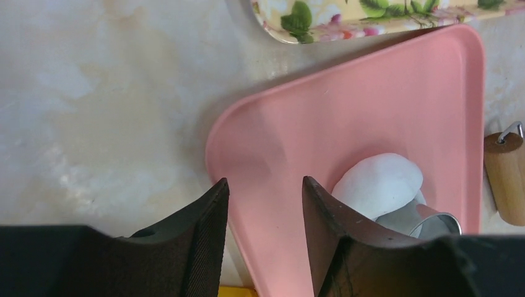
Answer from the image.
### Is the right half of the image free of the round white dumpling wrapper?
no

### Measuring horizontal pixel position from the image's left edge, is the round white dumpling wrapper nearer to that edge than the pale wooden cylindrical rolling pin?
yes

